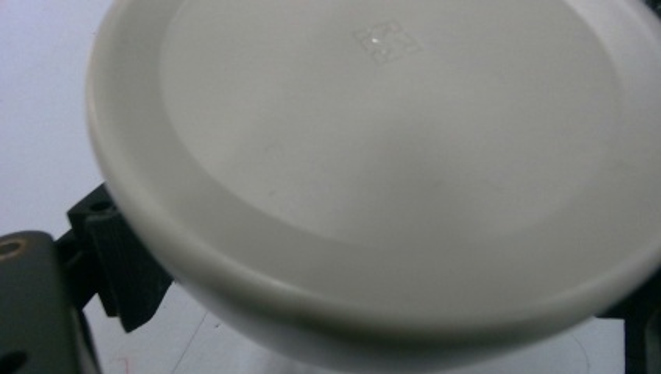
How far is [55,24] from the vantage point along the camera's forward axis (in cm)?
27.5

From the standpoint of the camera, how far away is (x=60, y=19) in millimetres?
278

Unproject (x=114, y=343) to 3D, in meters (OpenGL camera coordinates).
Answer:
(-0.107, -0.078, -0.166)

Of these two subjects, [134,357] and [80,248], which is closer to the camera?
[80,248]

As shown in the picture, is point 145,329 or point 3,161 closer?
point 145,329

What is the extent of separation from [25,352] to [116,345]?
13.8 cm

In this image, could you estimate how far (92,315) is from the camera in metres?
0.172

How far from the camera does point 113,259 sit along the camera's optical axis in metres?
0.076

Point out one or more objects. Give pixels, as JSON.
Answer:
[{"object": "bowl", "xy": [374, 156]}]

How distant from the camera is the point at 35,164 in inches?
8.39

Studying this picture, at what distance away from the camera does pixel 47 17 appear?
0.278m

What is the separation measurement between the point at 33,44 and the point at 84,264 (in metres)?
0.287

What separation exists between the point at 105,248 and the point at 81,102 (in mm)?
219

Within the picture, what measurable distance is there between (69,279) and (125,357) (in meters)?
0.122

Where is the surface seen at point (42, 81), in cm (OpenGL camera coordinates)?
(-21.0, 7.7, -24.5)

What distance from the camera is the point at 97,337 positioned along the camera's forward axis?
168mm

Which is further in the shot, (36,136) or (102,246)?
(36,136)

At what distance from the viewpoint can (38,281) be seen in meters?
0.065
